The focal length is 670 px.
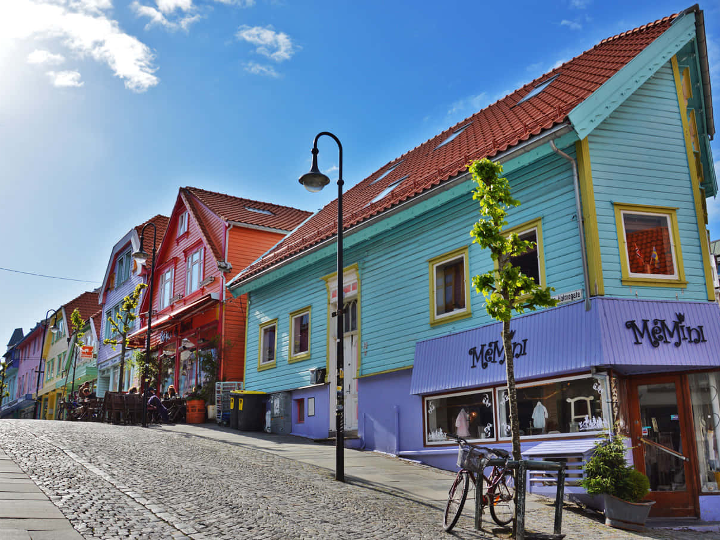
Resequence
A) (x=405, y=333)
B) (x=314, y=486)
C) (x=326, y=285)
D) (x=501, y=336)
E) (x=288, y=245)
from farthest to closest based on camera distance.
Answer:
1. (x=288, y=245)
2. (x=326, y=285)
3. (x=405, y=333)
4. (x=501, y=336)
5. (x=314, y=486)

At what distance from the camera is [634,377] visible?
11401 mm

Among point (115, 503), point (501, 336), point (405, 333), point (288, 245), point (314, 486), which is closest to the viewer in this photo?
point (115, 503)

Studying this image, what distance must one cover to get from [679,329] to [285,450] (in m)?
8.49

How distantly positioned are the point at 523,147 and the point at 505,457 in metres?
5.87

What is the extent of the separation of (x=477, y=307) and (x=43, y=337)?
51.6 meters

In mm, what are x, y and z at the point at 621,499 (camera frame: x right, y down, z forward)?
(3596, 3160, 9266)

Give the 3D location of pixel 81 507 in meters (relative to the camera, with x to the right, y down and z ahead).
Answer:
(-3.20, 2.73, 7.74)

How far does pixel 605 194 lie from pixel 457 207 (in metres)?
3.36

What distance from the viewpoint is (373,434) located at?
16032mm

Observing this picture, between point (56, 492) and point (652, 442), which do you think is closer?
point (56, 492)

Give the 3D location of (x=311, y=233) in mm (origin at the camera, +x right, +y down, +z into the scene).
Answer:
(-1556, -1181, 21793)

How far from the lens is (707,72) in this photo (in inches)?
559

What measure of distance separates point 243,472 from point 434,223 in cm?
687

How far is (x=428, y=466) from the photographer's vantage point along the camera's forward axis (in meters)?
13.9

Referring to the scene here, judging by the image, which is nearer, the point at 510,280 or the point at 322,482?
the point at 510,280

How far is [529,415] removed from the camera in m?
11.9

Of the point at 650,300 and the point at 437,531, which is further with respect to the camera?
the point at 650,300

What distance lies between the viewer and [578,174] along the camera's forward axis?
467 inches

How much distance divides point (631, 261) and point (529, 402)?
301 cm

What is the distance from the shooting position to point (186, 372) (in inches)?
1149

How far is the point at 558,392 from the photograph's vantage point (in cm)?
1145

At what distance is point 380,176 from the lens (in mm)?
23205
